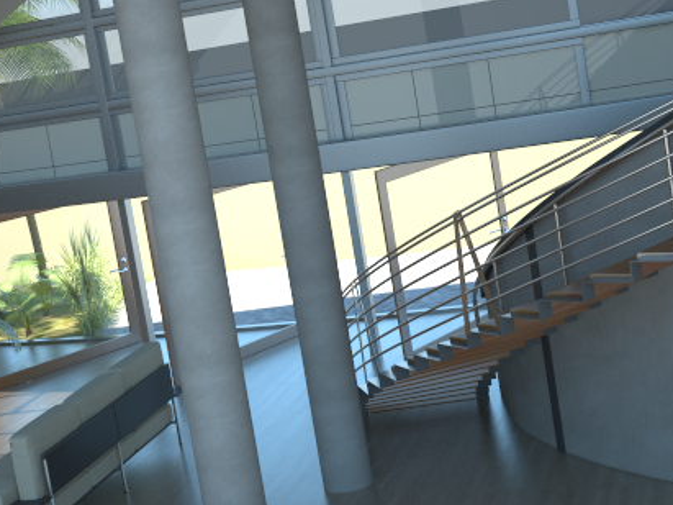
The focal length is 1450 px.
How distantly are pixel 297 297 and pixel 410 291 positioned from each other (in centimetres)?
377

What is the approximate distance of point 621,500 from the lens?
9938 mm

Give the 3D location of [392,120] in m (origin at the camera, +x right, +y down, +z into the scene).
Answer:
(0.55, -1.32, 14.45)

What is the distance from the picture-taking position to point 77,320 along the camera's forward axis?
56.0 ft

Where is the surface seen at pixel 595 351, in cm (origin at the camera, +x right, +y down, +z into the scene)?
(184, 70, 1046)

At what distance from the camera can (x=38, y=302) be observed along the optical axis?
1667 cm

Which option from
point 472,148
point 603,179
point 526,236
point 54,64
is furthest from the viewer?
point 54,64

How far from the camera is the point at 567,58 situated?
45.9 feet

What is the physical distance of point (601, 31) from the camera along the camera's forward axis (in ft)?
45.4

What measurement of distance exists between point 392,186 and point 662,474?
194 inches

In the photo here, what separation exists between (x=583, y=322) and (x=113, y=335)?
8.25 metres

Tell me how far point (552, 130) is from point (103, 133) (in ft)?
15.8

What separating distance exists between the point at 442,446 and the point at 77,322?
262 inches

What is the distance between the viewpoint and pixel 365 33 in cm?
1435

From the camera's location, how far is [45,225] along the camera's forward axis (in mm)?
16722

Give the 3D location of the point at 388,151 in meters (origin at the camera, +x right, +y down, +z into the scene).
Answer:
(0.51, -0.99, 14.23)

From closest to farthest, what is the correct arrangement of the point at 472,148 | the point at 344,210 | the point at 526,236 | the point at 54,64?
the point at 526,236, the point at 472,148, the point at 54,64, the point at 344,210

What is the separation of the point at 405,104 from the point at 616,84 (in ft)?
6.73

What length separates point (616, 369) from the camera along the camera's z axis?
10.3 m

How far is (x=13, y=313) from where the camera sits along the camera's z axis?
16440mm

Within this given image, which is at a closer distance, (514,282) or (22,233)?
(514,282)

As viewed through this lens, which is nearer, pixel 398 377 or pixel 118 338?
pixel 398 377
